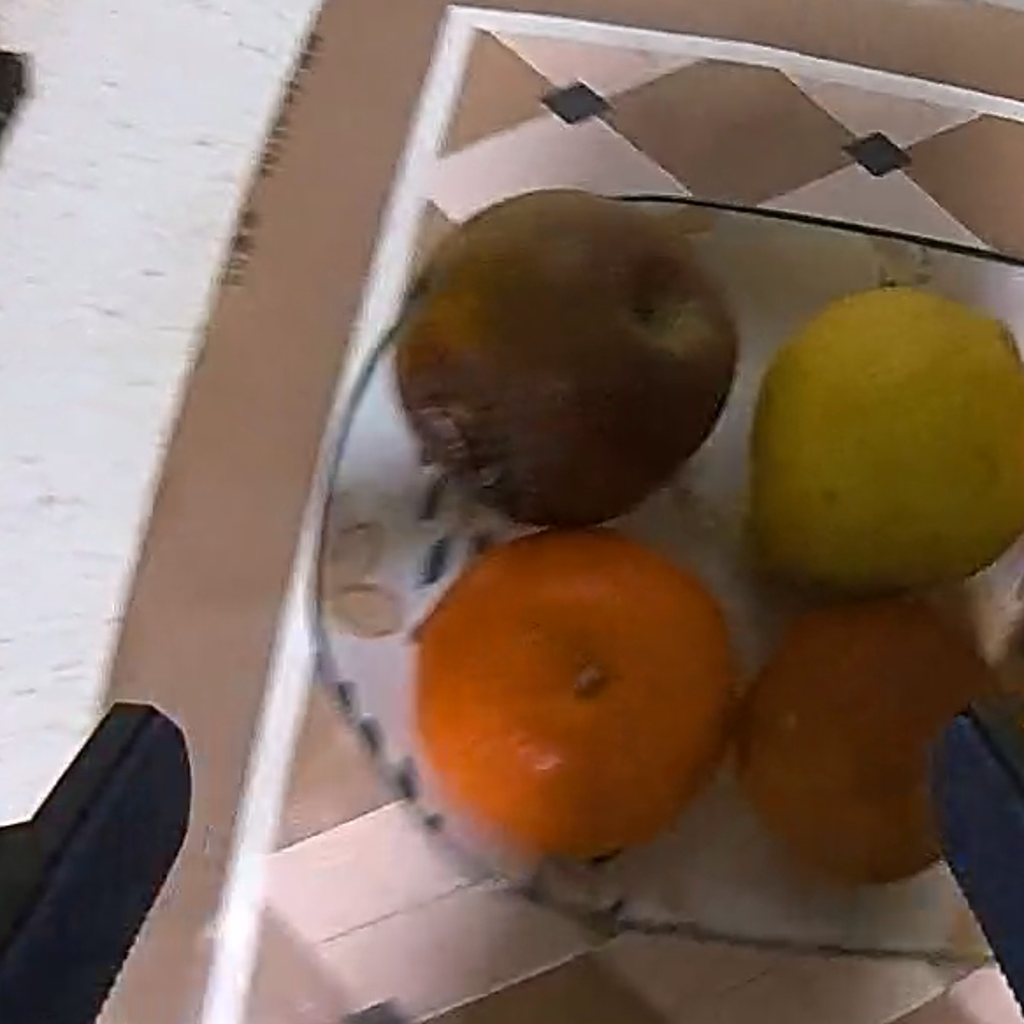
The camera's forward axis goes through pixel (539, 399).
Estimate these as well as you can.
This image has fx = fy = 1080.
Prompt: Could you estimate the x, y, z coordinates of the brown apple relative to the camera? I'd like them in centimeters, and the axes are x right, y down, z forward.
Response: (0.3, -1.0, 18.9)

